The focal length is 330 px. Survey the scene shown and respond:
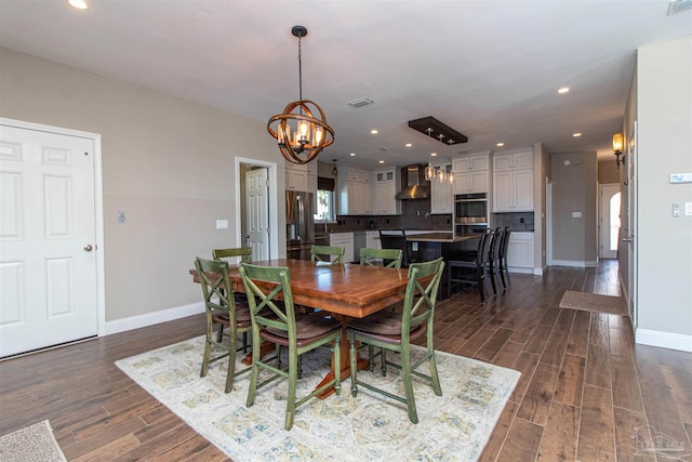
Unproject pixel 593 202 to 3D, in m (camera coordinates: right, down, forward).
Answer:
(5.39, -0.61, 7.11)

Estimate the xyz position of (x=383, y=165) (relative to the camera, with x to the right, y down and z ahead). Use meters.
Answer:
(0.96, -1.70, 8.39)

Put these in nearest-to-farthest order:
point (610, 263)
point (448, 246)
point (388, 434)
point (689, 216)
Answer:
point (388, 434) → point (689, 216) → point (448, 246) → point (610, 263)

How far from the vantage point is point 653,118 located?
277cm

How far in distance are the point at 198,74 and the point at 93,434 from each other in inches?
118

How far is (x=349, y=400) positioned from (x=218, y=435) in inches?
29.9

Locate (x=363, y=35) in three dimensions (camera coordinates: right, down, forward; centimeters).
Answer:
(14, -152, 253)

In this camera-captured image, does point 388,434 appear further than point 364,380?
No

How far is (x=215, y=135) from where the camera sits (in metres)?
4.17

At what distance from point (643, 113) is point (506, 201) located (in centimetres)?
403

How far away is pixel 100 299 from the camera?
10.7 feet

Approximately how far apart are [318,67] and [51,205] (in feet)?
9.11

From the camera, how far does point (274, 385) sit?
2.23m

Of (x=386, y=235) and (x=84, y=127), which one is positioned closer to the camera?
(x=84, y=127)

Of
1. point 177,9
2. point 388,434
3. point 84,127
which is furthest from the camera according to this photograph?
point 84,127

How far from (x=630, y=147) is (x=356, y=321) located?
3.51 m

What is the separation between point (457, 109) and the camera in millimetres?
4230

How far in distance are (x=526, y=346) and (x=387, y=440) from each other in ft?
6.01

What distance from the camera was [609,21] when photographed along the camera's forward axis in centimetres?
240

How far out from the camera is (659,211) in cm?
277

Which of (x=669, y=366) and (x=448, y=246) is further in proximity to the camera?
(x=448, y=246)

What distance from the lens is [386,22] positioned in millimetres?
2365

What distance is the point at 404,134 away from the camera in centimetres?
543
